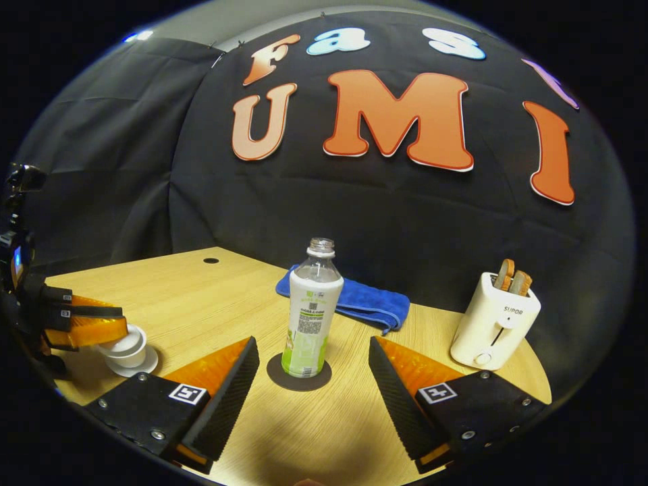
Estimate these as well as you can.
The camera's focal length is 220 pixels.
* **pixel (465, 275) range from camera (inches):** 15
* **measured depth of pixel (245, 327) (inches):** 12
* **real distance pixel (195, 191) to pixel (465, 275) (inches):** 35
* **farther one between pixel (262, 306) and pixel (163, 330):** pixel (262, 306)
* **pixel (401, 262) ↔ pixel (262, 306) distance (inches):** 12
